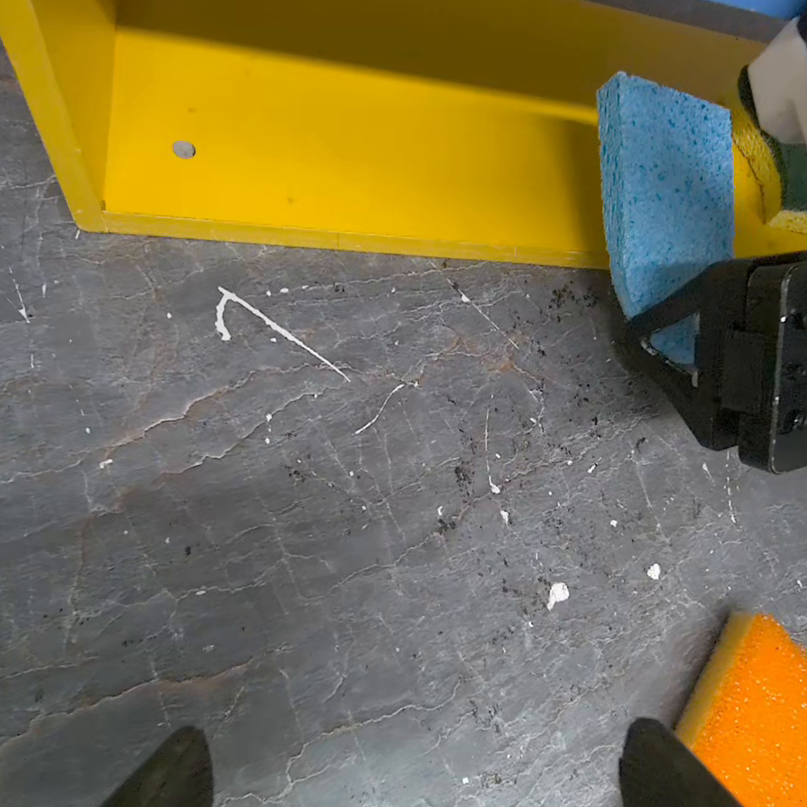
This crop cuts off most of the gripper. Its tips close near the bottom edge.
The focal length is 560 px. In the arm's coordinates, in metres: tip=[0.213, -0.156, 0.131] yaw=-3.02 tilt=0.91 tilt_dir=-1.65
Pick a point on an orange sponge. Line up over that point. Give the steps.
Orange sponge: at (782, 734)
Spot straight below the gripper: (329, 738)
Offset right in the image ≈ 0.180 m
Offset up in the image ≈ 0.000 m
Image right, in the arm's axes = (cos(yaw), sin(yaw)) = (cos(-3.02), sin(-3.02)) = (-0.993, -0.121)
Image up, in the arm's axes = (-sin(yaw), cos(yaw)) = (0.121, -0.993)
Move = offset right * image right + offset up * image up = 0.180 * (-0.993, -0.121) + 0.000 * (0.121, -0.993) = (-0.179, -0.022) m
Goal = tip + move = (0.213, -0.156) + (-0.179, -0.022) = (0.034, -0.178) m
Length of the move = sqrt((-0.179)^2 + (-0.022)^2) = 0.180 m
Lined up to begin with (within 0.02 m)? 0.180 >= 0.02, so no
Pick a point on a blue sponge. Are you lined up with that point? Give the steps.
Blue sponge: at (661, 130)
Spot straight below the gripper: (329, 738)
Offset right in the image ≈ 0.132 m
Offset up in the image ≈ 0.242 m
Image right, in the arm's axes = (cos(yaw), sin(yaw)) = (cos(-3.02), sin(-3.02)) = (-0.993, -0.121)
Image up, in the arm's axes = (-sin(yaw), cos(yaw)) = (0.121, -0.993)
Move = offset right * image right + offset up * image up = 0.132 * (-0.993, -0.121) + 0.242 * (0.121, -0.993) = (-0.102, -0.256) m
Goal = tip + move = (0.213, -0.156) + (-0.102, -0.256) = (0.111, -0.412) m
Length of the move = sqrt((-0.102)^2 + (-0.256)^2) = 0.276 m
Lined up (within 0.02 m)? 0.276 >= 0.02, so no
